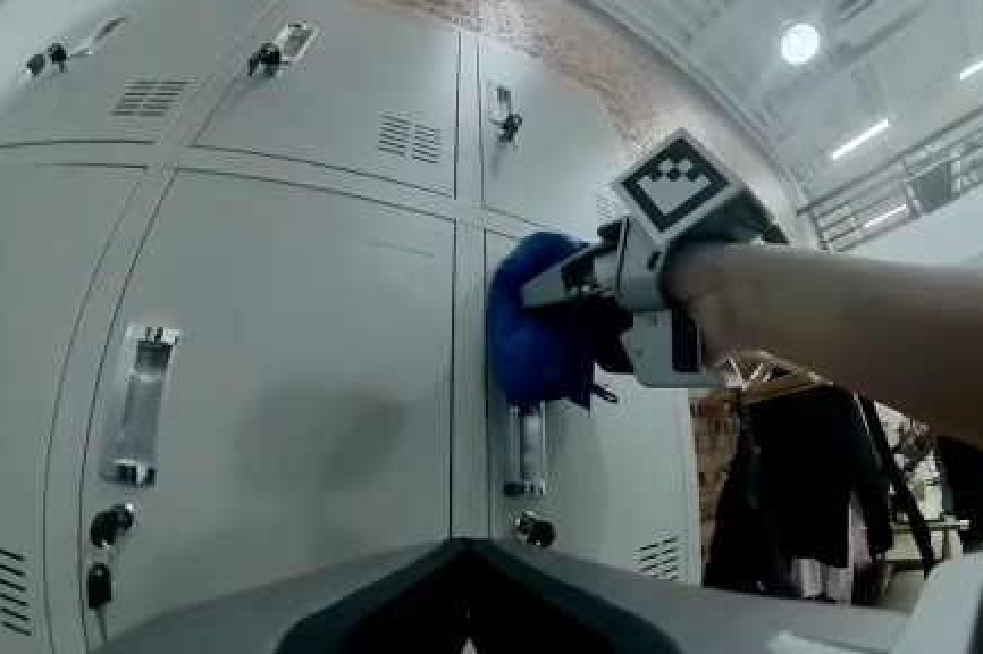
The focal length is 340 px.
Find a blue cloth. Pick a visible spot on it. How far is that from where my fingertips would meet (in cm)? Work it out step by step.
Where the fingertips would meet: at (494, 535), depth ≈ 11.0 cm
Blue cloth: at (543, 355), depth ≈ 27.0 cm
Forward = object depth − fingertip depth = 27.0 − 11.0 = 16.0 cm
Right of the fingertips ≈ 5.0 cm
Down from the fingertips ≈ -7.2 cm
Distance = √(forward² + right² + down²) = √(16.0² + 5.0² + (-7.2)²) = 18.2 cm
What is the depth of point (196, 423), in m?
0.190
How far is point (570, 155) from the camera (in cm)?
43.9
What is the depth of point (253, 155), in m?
0.247
